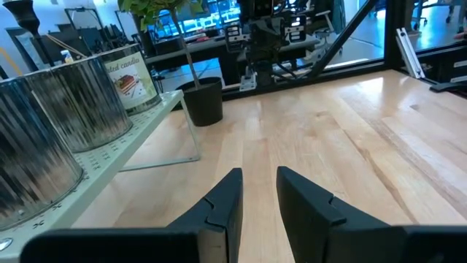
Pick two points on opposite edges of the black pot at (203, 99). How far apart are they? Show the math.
Actual size ≈ 8.9 cm
Edges: (186, 107), (221, 96)
Apparent size = √((221 - 186)² + (107 - 96)²) = 37 px
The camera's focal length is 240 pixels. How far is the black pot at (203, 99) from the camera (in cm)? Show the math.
Distance from the camera = focal length · actual size / apparent size = 240 · 8.9 / 37 = 57.7 cm
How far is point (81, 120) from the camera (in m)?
0.243
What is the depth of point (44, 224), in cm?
15.2
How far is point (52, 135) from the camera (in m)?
0.182
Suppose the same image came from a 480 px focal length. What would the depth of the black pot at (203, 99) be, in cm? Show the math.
Distance from the camera = focal length · actual size / apparent size = 480 · 8.9 / 37 = 115.5 cm
